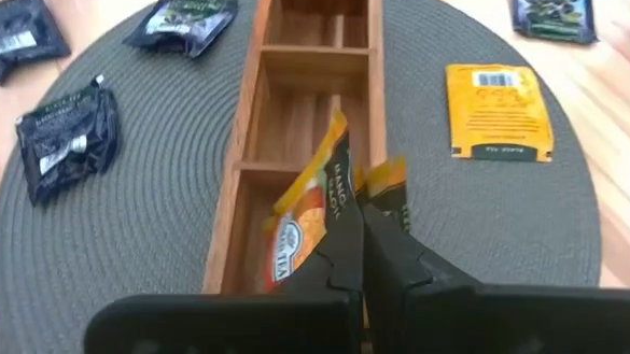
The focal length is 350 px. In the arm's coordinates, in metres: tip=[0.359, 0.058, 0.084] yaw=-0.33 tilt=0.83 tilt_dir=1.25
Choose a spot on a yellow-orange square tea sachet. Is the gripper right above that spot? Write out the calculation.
Yellow-orange square tea sachet: at (500, 126)
Where the gripper would land: (347, 273)
Offset right in the picture: about 0.104 m
Offset up in the picture: about 0.094 m
Picture right, in the arm's axes = (cos(yaw), sin(yaw)) = (cos(-0.33), sin(-0.33)) = (0.946, -0.324)
Picture up, in the arm's axes = (-sin(yaw), cos(yaw)) = (0.324, 0.946)
Move = offset right * picture right + offset up * picture up = 0.104 * (0.946, -0.324) + 0.094 * (0.324, 0.946) = (0.129, 0.055) m
Target = tip + move = (0.359, 0.058) + (0.129, 0.055) = (0.488, 0.113) m
Length of the move = sqrt(0.129^2 + 0.055^2) = 0.140 m
Lined up (within 0.02 m)? 0.140 >= 0.02, so no
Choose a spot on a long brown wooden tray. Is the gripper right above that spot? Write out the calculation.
Long brown wooden tray: at (313, 70)
Where the gripper would land: (347, 273)
Offset right in the picture: about -0.020 m
Offset up in the picture: about 0.116 m
Picture right, in the arm's axes = (cos(yaw), sin(yaw)) = (cos(-0.33), sin(-0.33)) = (0.946, -0.324)
Picture up, in the arm's axes = (-sin(yaw), cos(yaw)) = (0.324, 0.946)
Move = offset right * picture right + offset up * picture up = -0.020 * (0.946, -0.324) + 0.116 * (0.324, 0.946) = (0.019, 0.116) m
Target = tip + move = (0.359, 0.058) + (0.019, 0.116) = (0.378, 0.174) m
Length of the move = sqrt(0.019^2 + 0.116^2) = 0.118 m
Lined up (within 0.02 m)? 0.118 >= 0.02, so no
